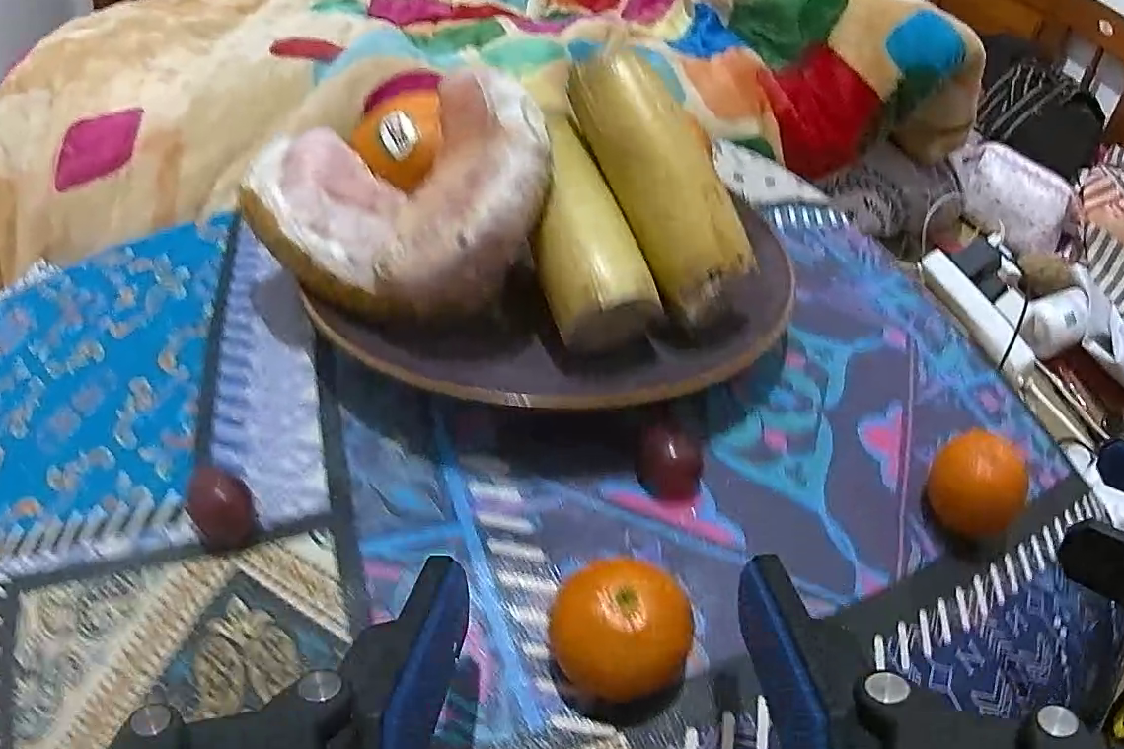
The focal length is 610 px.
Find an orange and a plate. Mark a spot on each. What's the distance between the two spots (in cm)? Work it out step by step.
Orange: at (620, 626), depth ≈ 12.2 cm
Plate: at (733, 361), depth ≈ 18.5 cm
Difference across the image ≈ 7.1 cm
Depth difference = 18.5 - 12.2 = 6.3 cm
Straight-line distance = √(difference across the image² + depth difference²) = √(7.1² + 6.3²) = 9.5 cm
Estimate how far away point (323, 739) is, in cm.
6.1
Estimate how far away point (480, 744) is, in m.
0.12
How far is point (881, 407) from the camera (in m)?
0.22
